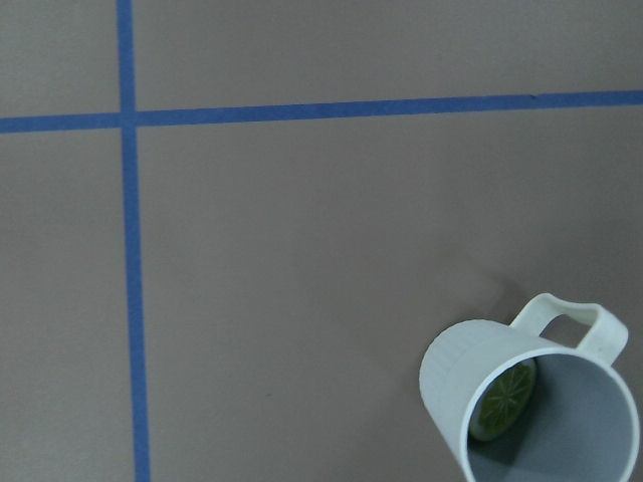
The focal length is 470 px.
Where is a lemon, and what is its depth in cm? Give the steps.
Position in the image: (504, 397)
Opposite edges: (480, 440), (528, 362)
Span in the image = √((528 − 480)² + (440 − 362)²) = 92 px
True span ≈ 5.6 cm
Distance from the camera = focal length × true span ÷ span in the image = 470 × 5.6 ÷ 92 = 28.6 cm
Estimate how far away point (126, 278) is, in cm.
29.7
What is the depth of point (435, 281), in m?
0.304
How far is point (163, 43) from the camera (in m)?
0.298
